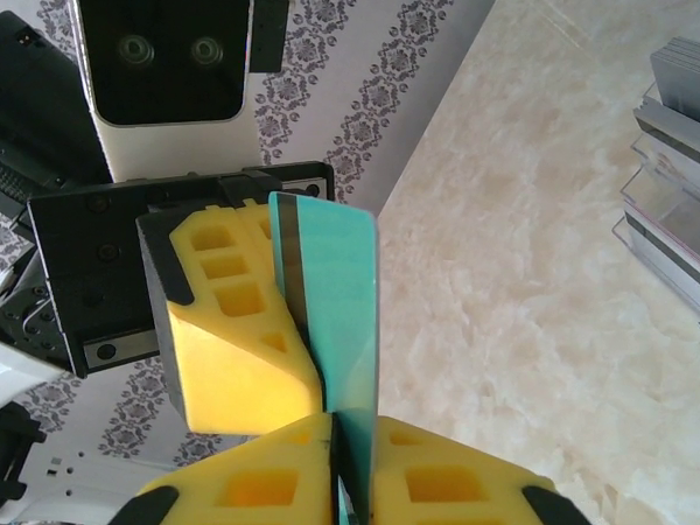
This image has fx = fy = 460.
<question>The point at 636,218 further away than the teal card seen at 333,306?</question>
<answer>Yes.</answer>
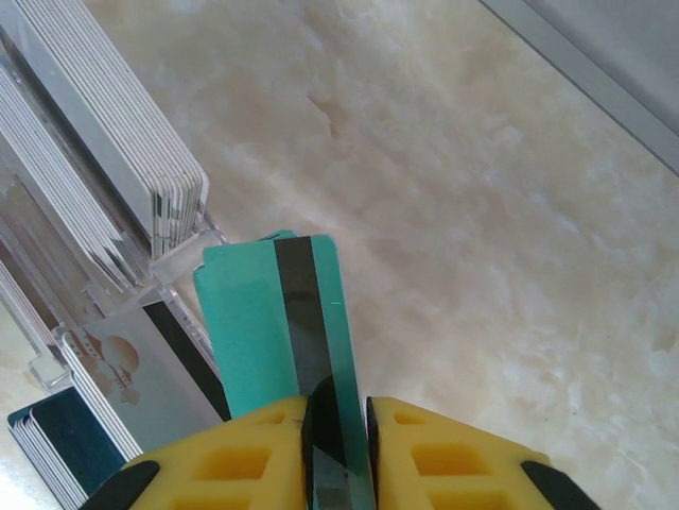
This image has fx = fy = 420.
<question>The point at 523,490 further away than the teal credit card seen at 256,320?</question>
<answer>No.</answer>
